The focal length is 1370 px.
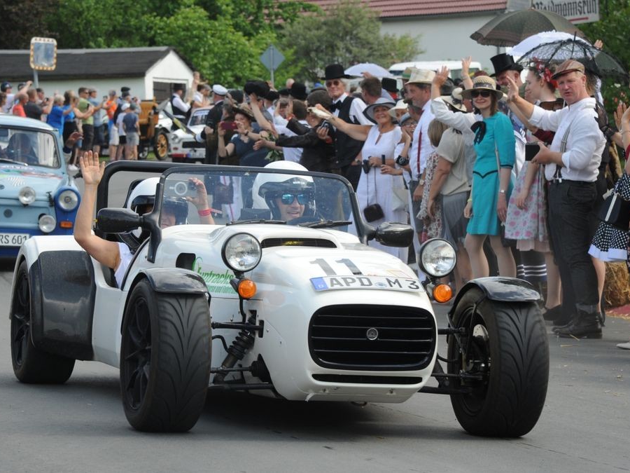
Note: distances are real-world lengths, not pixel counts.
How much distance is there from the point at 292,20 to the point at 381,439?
5960 centimetres

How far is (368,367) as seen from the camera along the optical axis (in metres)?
6.50

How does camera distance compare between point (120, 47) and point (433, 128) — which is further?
point (120, 47)

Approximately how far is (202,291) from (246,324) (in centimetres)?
31

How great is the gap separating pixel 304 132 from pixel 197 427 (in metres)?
8.56

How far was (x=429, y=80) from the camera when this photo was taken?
13.4 metres

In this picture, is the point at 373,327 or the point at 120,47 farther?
the point at 120,47

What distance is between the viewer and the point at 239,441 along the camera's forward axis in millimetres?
6520

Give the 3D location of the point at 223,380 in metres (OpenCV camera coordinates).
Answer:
(-0.46, 0.72, 6.85)

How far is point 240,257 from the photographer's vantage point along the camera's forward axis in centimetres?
680

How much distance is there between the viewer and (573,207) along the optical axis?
1112cm

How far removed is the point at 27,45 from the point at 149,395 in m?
62.4

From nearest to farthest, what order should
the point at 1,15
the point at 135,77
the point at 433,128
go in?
the point at 433,128, the point at 135,77, the point at 1,15

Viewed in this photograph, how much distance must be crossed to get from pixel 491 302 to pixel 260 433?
4.34ft

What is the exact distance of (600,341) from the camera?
11.0 metres

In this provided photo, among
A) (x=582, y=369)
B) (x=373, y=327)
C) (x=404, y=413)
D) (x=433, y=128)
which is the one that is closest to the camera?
(x=373, y=327)

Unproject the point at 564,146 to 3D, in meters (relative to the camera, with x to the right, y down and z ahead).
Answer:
(2.00, -0.72, 11.03)

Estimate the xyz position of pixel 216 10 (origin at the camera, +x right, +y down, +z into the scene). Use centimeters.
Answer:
(-456, -1047, 6357)

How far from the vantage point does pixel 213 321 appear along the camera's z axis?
6.94 metres

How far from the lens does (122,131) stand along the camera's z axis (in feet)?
119

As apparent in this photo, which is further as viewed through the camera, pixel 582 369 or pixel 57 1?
pixel 57 1

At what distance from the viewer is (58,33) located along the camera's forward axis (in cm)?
6960

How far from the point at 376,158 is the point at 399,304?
7.25 m
